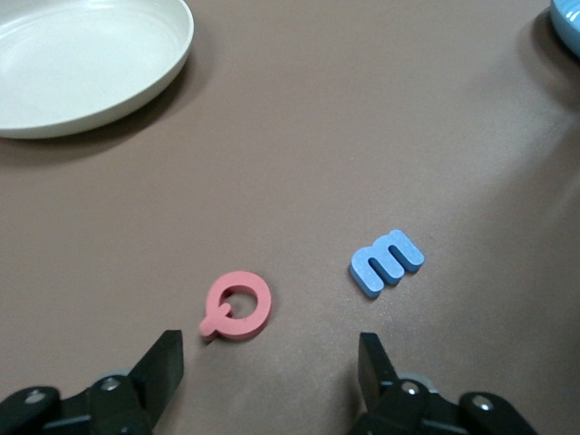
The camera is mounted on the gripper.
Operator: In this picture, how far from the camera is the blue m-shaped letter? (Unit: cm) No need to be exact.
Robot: It's about 18 centimeters away.
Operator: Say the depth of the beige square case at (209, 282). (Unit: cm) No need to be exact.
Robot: No beige square case in view, so I can't say.
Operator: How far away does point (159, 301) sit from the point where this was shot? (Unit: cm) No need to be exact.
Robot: Around 18 centimeters.
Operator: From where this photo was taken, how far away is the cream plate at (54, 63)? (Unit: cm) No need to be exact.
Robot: 28 centimeters from the camera.
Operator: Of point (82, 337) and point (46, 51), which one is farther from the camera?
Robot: Probably point (46, 51).
